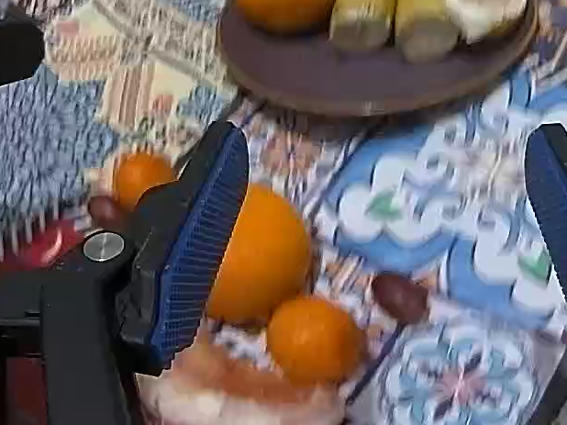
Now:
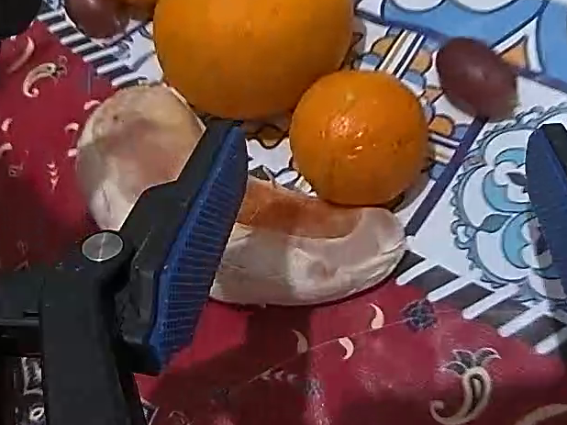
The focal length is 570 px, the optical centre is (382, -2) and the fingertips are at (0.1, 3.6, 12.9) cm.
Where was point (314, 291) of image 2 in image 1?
out of view
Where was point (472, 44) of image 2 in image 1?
[397, 276]
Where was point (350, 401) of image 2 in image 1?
out of view
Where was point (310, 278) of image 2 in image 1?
out of view
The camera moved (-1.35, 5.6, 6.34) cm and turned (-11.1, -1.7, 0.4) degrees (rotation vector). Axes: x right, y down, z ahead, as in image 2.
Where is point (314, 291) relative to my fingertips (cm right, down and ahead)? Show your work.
Match in image 1: out of view, so can't triangulate
Estimated depth ≈ 12.3 cm
Right of the camera ≈ -1.6 cm
Down from the camera ≈ 7.0 cm
From the fingertips = (right, down, depth) − fingertips = (-1.6, 7.0, 12.3) − (0.1, 3.6, 12.9) = (-1.7, 3.4, -0.6) cm
If I closed now, would that point be between the fingertips? no
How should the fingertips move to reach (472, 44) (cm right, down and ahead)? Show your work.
Match in image 1: (397, 276)
Lens distortion: too large to triangulate
Estimated depth ≈ 16.6 cm
Right of the camera = (x − centre x) × depth / focal length = (472 − 382) × 16.6 / 570 = 2.6 cm
Down from the camera = (y − centre y) × depth / focal length = (44 − (-2)) × 16.6 / 570 = 1.3 cm
From the fingertips = (right, down, depth) − fingertips = (2.6, 1.3, 16.6) − (0.1, 3.6, 12.9) = (2.5, -2.3, 3.7) cm
If I closed now, would that point be between the fingertips? no
